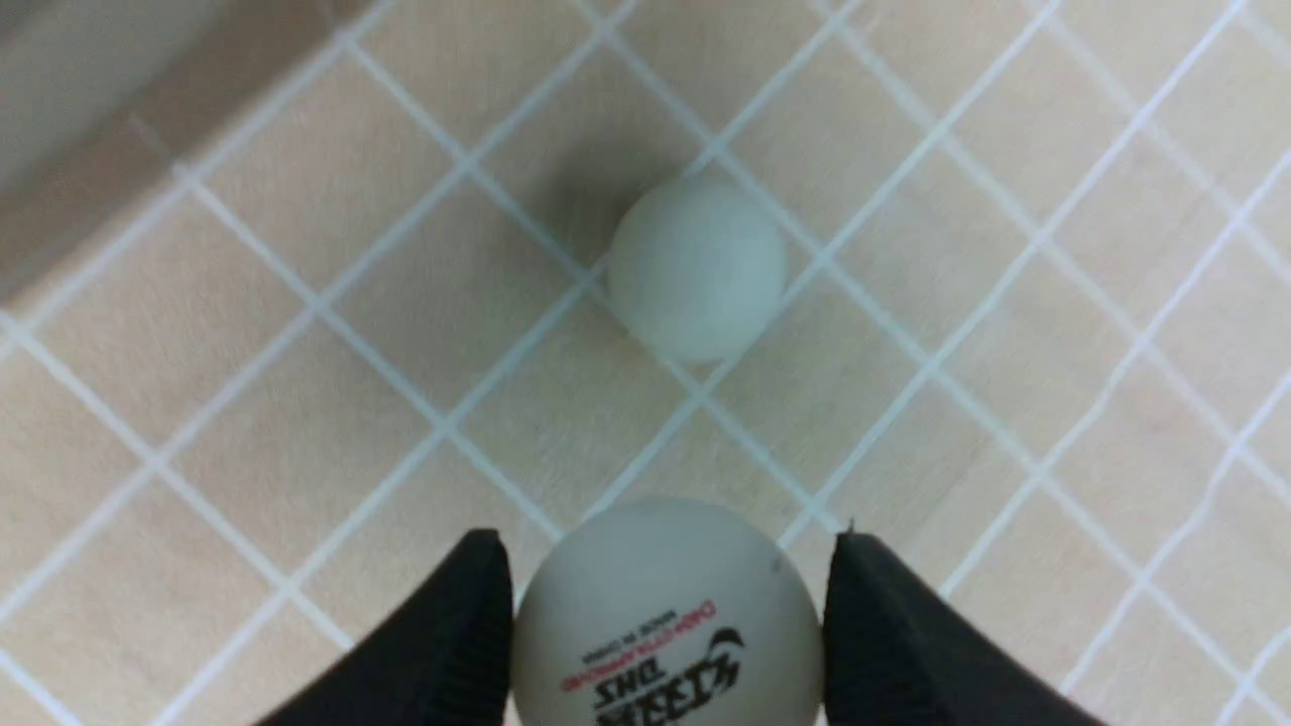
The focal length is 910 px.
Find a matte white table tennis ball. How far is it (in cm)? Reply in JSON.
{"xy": [666, 621], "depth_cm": 9.7}
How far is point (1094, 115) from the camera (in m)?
0.26
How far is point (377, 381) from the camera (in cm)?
21.0
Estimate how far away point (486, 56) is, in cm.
22.3
